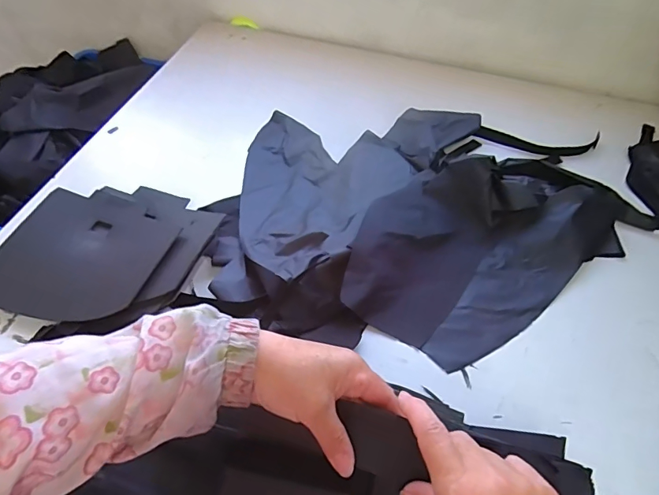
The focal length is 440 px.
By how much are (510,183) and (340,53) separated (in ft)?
1.743

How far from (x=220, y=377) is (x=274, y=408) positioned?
0.048m

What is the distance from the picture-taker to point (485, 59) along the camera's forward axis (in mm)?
883

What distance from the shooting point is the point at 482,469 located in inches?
10.56

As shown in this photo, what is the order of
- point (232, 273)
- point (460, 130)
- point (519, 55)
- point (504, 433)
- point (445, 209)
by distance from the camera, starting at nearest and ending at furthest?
point (504, 433)
point (232, 273)
point (445, 209)
point (460, 130)
point (519, 55)

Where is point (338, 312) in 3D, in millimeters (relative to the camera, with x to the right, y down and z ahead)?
(12, 85, 574)

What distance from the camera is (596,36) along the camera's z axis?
77.8 cm

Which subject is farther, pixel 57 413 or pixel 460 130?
pixel 460 130

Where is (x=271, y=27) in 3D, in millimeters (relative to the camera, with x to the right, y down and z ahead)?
(-129, -488, 976)

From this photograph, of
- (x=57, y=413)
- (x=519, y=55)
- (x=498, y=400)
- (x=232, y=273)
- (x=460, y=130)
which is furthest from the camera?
(x=519, y=55)

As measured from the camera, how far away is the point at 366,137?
2.455 feet

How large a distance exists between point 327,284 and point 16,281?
39.8 centimetres

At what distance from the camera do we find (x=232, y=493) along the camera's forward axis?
1.128 feet

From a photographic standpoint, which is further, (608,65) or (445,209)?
(608,65)

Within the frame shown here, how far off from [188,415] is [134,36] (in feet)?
3.527

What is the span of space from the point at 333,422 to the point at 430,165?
482 millimetres

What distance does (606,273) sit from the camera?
60.7 centimetres

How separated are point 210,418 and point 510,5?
2.837ft

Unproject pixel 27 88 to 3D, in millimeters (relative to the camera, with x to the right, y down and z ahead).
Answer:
(-651, -342, 946)

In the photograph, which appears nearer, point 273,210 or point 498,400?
point 498,400

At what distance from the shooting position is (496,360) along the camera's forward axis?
536 mm

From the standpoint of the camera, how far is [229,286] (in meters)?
0.556

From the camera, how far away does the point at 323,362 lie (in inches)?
12.56
